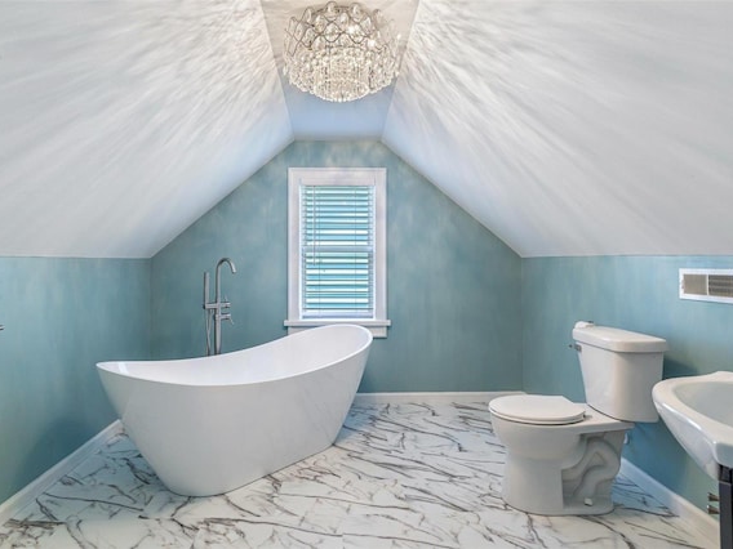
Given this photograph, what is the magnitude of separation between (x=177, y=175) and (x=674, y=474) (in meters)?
2.95

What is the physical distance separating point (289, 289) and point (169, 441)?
5.98 feet

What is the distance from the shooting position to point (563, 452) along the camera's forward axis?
212 centimetres

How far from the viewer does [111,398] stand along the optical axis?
6.89 feet

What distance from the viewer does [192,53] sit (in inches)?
73.2

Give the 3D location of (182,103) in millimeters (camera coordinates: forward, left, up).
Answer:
(2093, 821, 763)

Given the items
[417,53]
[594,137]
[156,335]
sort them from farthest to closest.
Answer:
[156,335] → [417,53] → [594,137]

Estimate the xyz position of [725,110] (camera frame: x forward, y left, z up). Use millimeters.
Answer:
(1323, -986, 452)

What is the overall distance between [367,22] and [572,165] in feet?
3.53

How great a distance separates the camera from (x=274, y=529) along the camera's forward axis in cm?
203

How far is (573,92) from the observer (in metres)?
1.70

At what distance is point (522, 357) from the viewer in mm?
3926

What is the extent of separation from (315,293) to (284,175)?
989 mm

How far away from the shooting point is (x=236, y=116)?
2.61 m

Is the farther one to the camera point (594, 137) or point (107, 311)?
point (107, 311)

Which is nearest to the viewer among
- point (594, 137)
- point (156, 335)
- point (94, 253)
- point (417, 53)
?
point (594, 137)

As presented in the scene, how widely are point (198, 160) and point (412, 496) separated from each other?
217 centimetres

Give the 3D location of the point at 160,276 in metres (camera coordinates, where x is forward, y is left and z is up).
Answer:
(3.76, 1.65, -0.01)

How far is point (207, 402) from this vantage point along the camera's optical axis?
2123 mm

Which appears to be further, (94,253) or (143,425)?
(94,253)

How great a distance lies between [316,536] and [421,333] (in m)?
2.11

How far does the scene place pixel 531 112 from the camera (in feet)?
6.56

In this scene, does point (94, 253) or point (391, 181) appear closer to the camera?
point (94, 253)
